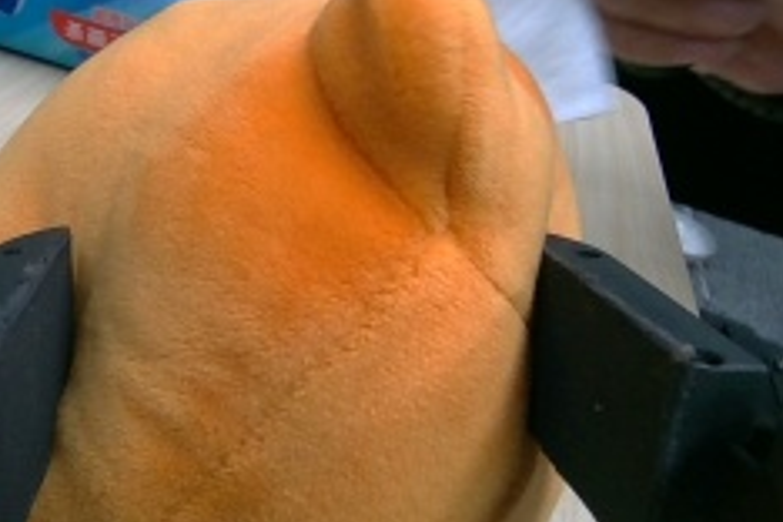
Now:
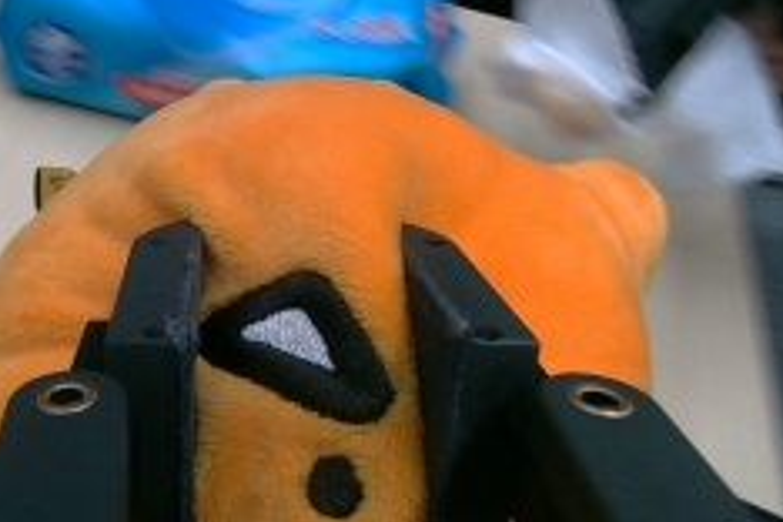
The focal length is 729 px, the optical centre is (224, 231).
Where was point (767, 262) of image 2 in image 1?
hidden
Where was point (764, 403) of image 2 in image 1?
hidden
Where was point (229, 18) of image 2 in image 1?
out of view
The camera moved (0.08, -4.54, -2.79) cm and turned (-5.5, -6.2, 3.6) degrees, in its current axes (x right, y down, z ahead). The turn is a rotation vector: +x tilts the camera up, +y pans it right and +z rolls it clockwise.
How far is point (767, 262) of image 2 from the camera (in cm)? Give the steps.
In image 1: hidden, so can't triangulate
Depth by eye ~ 120.1 cm
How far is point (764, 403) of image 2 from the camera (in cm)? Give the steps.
In image 1: hidden, so can't triangulate
Depth by eye ~ 25.5 cm
